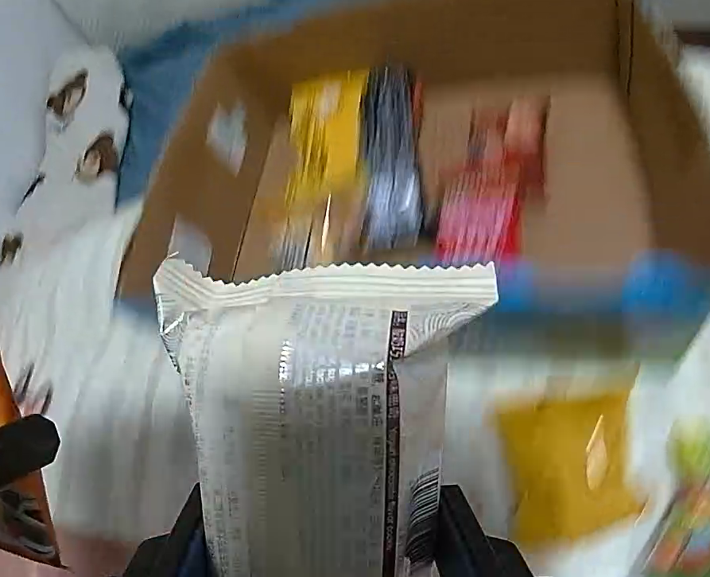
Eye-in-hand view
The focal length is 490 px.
[request] Is the surface at (641, 67) nearer to the point the photo was taken from than the surface at (105, 10)?
[reply] Yes.
[request] So how far is the surface at (327, 292) from the surface at (641, 67)?
[reply] 301 millimeters.
[request] Q: distance between the surface at (126, 423) and the surface at (590, 158)?
[reply] 431 millimeters.
